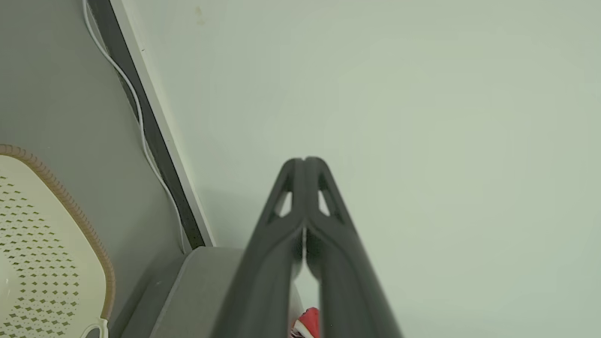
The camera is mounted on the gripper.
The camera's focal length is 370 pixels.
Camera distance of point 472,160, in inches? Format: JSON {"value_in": 19.5}
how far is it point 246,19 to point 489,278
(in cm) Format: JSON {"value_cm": 54.4}
